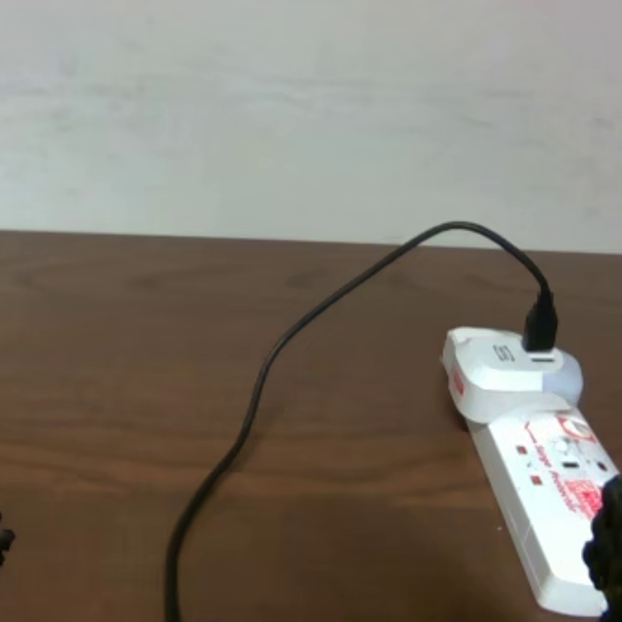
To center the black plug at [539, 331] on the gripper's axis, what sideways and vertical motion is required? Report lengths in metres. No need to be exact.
right by 0.15 / down by 0.07
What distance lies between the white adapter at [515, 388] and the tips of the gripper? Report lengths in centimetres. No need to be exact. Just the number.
27
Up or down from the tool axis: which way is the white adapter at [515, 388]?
down
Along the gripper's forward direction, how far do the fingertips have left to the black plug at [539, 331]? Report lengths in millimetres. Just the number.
235
